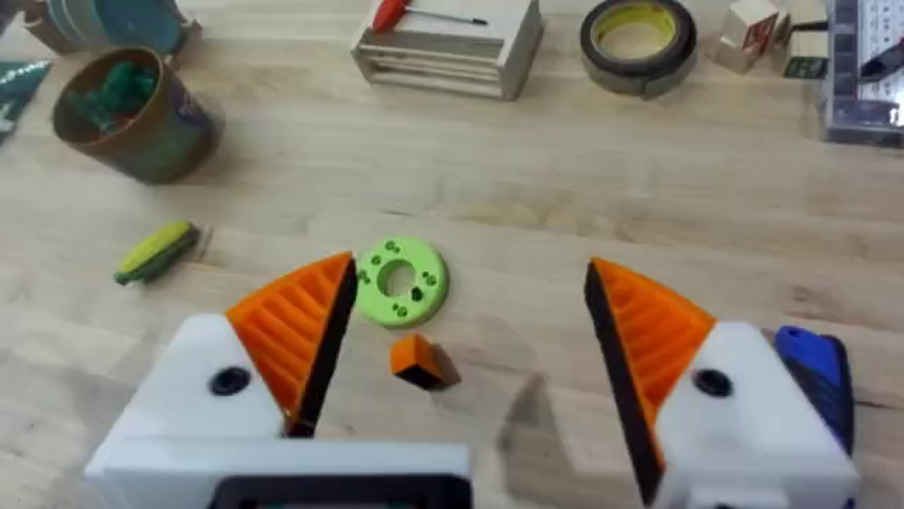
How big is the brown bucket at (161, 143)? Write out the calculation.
True size ≈ 16.0 cm
Opposite edges: (82, 70), (184, 172)
Size in pixels = √((184 - 82)² + (172 - 70)²) = 144 px
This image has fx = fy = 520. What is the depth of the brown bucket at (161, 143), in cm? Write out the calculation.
Depth = focal length × true size / size in pixels = 520 × 16.0 / 144 = 57.8 cm
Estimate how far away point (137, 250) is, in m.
0.55
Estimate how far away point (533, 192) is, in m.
0.50
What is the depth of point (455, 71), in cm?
57.0
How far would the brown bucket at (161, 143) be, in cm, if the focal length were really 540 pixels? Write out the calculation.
Depth = focal length × true size / size in pixels = 540 × 16.0 / 144 = 60.0 cm
